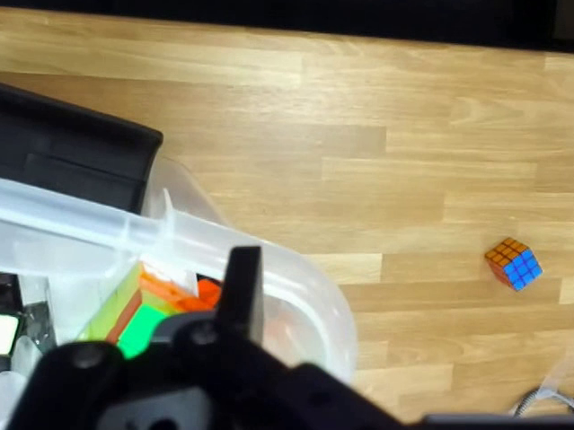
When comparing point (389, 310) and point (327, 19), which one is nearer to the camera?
point (389, 310)

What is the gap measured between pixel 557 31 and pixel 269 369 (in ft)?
4.32

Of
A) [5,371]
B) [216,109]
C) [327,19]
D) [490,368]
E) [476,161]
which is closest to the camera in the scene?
[5,371]

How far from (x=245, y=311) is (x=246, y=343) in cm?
1.3

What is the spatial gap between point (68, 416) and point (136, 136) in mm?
180

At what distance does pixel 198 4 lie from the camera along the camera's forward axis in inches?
47.72

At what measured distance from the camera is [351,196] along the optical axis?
1.775 feet

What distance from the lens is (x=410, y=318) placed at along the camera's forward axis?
0.58 meters

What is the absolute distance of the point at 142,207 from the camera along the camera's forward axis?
11.03 inches

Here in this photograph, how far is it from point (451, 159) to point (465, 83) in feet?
0.21

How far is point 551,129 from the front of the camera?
56.8 cm

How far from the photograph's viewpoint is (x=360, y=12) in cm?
127.8

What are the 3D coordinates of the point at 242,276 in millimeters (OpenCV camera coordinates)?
(-9, 13, 139)

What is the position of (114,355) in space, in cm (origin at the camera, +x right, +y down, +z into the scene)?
(-2.8, 2.3, 11.1)

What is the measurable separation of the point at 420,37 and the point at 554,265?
32.23 inches

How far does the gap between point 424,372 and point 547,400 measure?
0.14 m

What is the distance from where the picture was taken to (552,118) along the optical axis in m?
0.57

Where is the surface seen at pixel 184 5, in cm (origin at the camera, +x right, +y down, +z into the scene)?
(-18.7, -38.5, 120.8)

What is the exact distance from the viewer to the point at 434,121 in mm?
541

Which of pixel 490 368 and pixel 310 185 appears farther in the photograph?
pixel 490 368

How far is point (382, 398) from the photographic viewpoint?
0.60 metres

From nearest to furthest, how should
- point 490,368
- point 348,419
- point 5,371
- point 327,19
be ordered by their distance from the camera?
point 348,419, point 5,371, point 490,368, point 327,19
